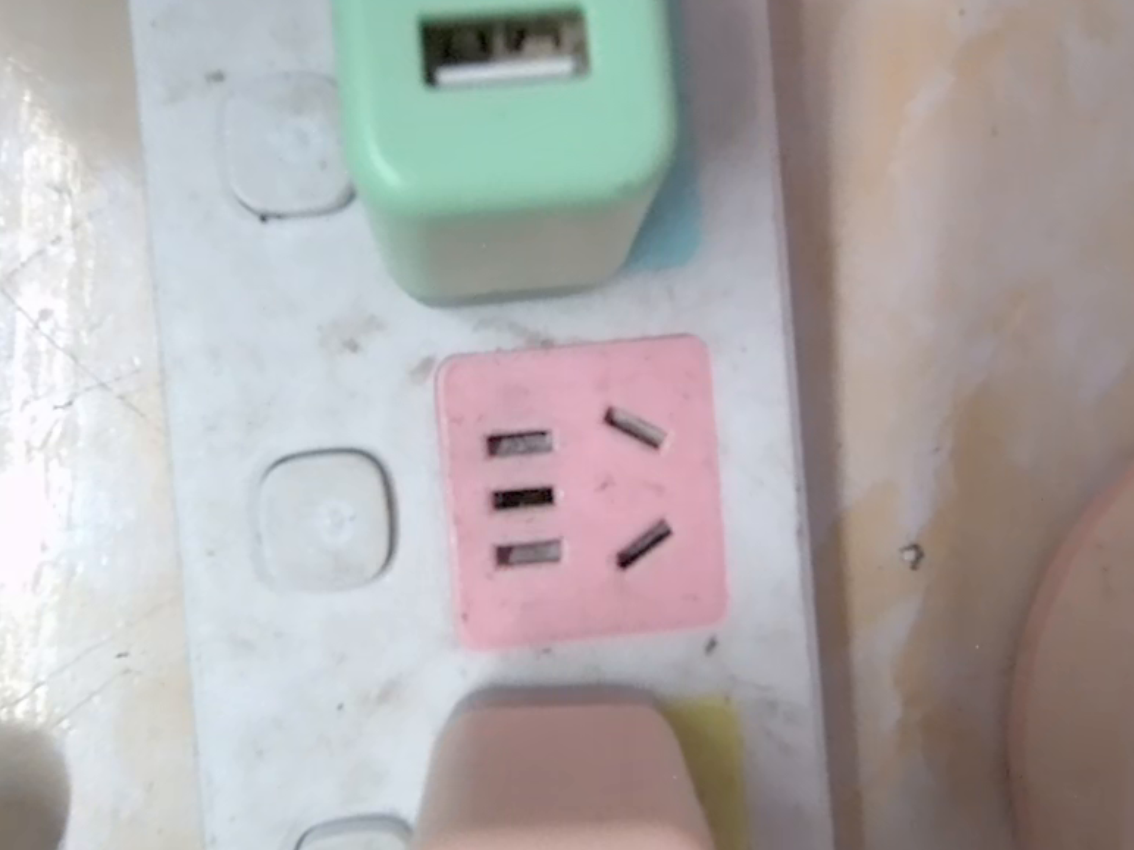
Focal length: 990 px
versus the green charger, the empty pink socket in camera depth: farther
Sliding the green charger over to the empty pink socket would move it in the image in this vertical direction: down.
the white power strip is the destination; in depth from the camera, the green charger goes farther
The photo shows the white power strip, relative to the empty pink socket, on the left.
The way the white power strip must go, vertically in the frame, to land at the green charger is up.
The horizontal direction the white power strip must move in the image to reach the green charger is right.
